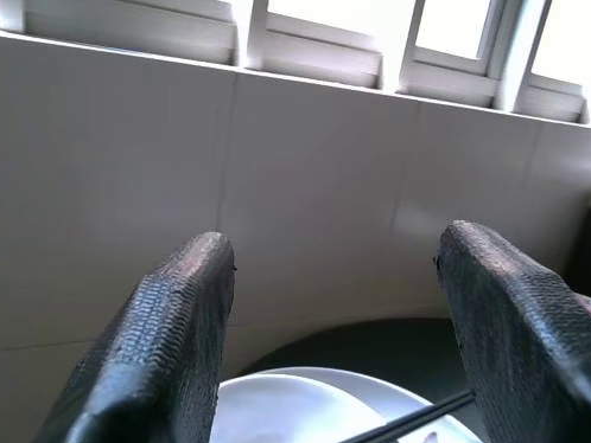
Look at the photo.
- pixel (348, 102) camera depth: 43.8cm
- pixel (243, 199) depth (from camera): 42.4cm
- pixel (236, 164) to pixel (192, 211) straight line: 5.4cm
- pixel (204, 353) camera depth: 7.6cm
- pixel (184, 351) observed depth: 6.5cm
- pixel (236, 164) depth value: 40.9cm
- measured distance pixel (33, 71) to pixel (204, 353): 31.0cm
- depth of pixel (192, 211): 40.4cm
